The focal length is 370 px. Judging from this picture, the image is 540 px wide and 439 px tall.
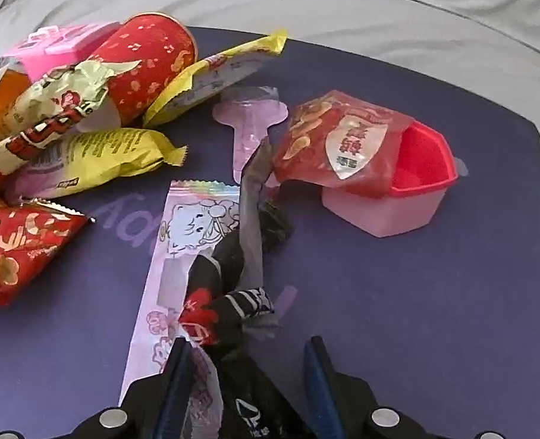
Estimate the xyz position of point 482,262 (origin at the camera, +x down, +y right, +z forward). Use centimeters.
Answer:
(1.9, 10.6, 16.1)

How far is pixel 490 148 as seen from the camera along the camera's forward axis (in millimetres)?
235

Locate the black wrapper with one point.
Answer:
(247, 334)

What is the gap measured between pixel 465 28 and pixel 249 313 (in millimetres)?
701

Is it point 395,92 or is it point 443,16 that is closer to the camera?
point 395,92

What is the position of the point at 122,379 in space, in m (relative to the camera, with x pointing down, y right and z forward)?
(0.057, -0.053, 0.116)

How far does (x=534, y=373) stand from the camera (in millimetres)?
119

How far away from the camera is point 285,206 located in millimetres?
179

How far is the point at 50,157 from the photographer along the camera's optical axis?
0.551ft

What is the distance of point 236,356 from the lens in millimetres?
111

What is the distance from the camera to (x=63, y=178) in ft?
0.541

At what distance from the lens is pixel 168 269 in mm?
150

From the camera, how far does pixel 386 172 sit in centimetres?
14.4

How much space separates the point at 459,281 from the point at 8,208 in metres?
0.216

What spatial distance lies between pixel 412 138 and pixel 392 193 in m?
0.058

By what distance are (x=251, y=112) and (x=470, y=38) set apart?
1.670 ft

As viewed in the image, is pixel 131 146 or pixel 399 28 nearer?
pixel 131 146

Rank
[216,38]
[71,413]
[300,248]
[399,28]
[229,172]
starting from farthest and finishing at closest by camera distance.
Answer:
1. [399,28]
2. [216,38]
3. [229,172]
4. [300,248]
5. [71,413]

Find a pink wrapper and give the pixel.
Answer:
(181, 263)

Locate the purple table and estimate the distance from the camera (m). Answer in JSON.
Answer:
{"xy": [425, 310], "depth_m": 0.141}
